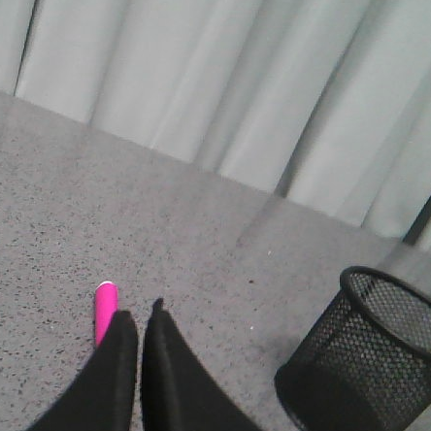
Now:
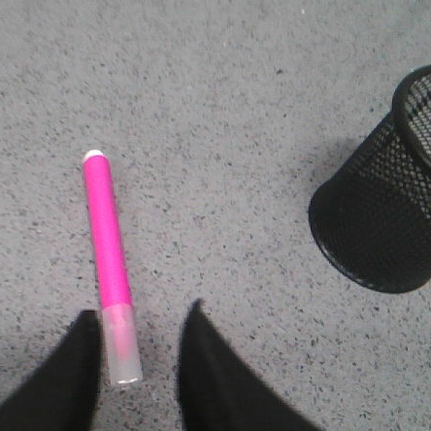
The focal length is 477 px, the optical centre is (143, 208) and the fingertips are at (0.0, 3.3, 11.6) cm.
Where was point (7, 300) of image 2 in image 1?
[14, 368]
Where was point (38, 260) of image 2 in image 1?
[46, 347]
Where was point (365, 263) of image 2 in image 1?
[323, 425]
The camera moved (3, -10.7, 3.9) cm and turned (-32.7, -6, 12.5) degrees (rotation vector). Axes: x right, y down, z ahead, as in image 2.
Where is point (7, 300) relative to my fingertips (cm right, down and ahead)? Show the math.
Match in image 1: (14, 368)
Lens distortion: small
Without the rotation = (14, 368) rotated by (32.7, 6, -12.5) degrees = (77, 107)
Shift in y = 107 - 300 = -193 px
Pixels from centre = 107 - 208 = -101 px
Depth = (focal length × move down - pixels from centre × move ahead) / shift = (477 × (-10.7) - (-101) × 3.9) / (-193) = (-5103.9 - (-393.9)) / (-193) = -4710 / (-193) = 24.4 cm
Right of the camera = (x - centre x) × depth / focal length = (7 - 143) × 24.4 / 477 = -7.0 cm
Down from the camera = (y - centre y) × depth / focal length = (300 - 208) × 24.4 / 477 = 4.7 cm
From the fingertips = (right, down, depth) - fingertips = (-7.0, 4.7, 24.4) - (0.0, 3.3, 11.6) = (-7.0, 1.4, 12.8) cm
Is that point where the fingertips would close? no
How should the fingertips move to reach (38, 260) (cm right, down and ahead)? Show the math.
Match in image 1: (46, 347)
Lens distortion: small
Without the rotation = (46, 347) rotated by (32.7, 6, -12.5) degrees = (100, 81)
Shift in y = 81 - 260 = -179 px
Pixels from centre = 81 - 208 = -127 px
Depth = (focal length × move down - pixels from centre × move ahead) / shift = (477 × (-10.7) - (-127) × 3.9) / (-179) = (-5103.9 - (-495.3)) / (-179) = -4608.6 / (-179) = 25.7 cm
Right of the camera = (x - centre x) × depth / focal length = (38 - 143) × 25.7 / 477 = -5.7 cm
Down from the camera = (y - centre y) × depth / focal length = (260 - 208) × 25.7 / 477 = 2.8 cm
From the fingertips = (right, down, depth) - fingertips = (-5.7, 2.8, 25.7) - (0.0, 3.3, 11.6) = (-5.7, -0.5, 14.1) cm
Is that point where the fingertips would close? no
